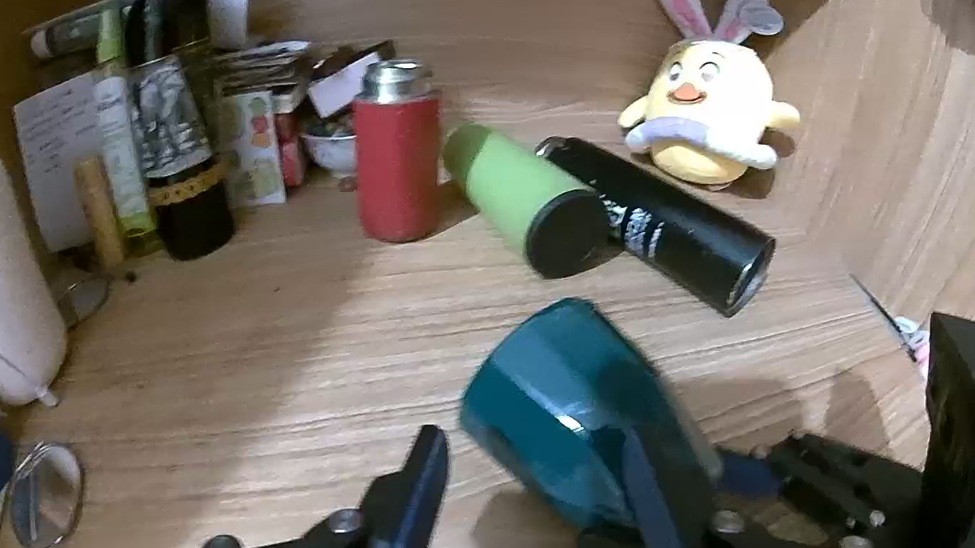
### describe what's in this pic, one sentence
A gripper reaches over a wood-grain surface with several cylindrical containers, a plush toy with bunny ears, and assorted clutter along the back left.

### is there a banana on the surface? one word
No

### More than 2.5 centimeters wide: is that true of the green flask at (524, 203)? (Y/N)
Y

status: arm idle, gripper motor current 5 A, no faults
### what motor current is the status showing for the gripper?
5 A

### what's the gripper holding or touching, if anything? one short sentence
Its fingers are around a dark teal cylindrical container, but it's unclear whether it has a firm grip.

